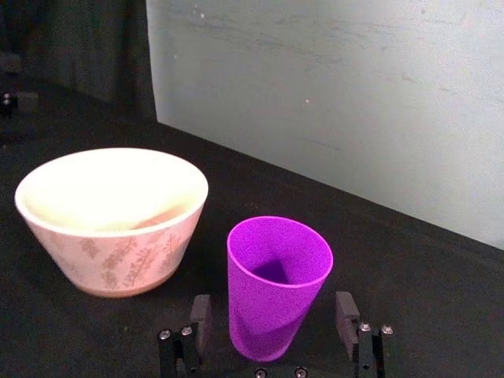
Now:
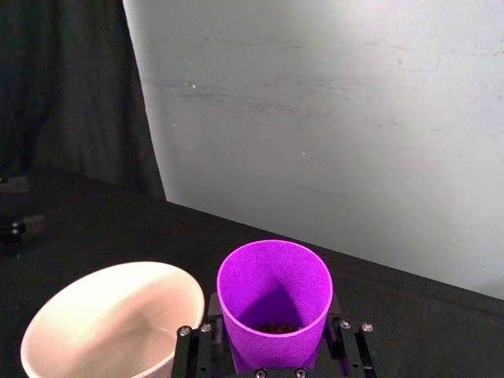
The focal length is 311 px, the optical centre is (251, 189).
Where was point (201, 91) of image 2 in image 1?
[210, 22]
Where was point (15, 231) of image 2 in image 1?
[7, 102]
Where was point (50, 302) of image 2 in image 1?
[46, 165]
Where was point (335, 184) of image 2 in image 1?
[334, 136]
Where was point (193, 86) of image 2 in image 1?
[201, 15]
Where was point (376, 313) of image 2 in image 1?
[368, 238]
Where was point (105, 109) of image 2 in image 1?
[103, 25]
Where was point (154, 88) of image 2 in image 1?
[159, 12]
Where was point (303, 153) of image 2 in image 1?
[307, 101]
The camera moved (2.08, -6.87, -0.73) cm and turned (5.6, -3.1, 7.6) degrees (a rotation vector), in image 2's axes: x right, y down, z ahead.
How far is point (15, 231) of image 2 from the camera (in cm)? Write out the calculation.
In image 1: (7, 102)
Lens distortion: small
Corrected for the turn = (7, 102) rotated by (-5.6, 3.1, -7.6) degrees = (30, 166)
Shift in y = 166 − 231 = -65 px
Pixels from centre = 166 − 189 = -23 px
Depth = (focal length × move down − pixels from centre × move ahead) ÷ shift = (311 × (-6.87) − (-23) × (-0.73)) ÷ (-65) = (-2136.57 − 16.79) ÷ (-65) = -2153.36 ÷ (-65) = 33.1 cm
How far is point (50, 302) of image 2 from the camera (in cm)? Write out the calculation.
In image 1: (46, 165)
Lens distortion: small
Corrected for the turn = (46, 165) rotated by (-5.6, 3.1, -7.6) degrees = (70, 221)
Shift in y = 221 − 302 = -81 px
Pixels from centre = 221 − 189 = 32 px
Depth = (focal length × move down − pixels from centre × move ahead) ÷ shift = (311 × (-6.87) − 32 × (-0.73)) ÷ (-81) = (-2136.57 − (-23.36)) ÷ (-81) = -2113.21 ÷ (-81) = 26.1 cm
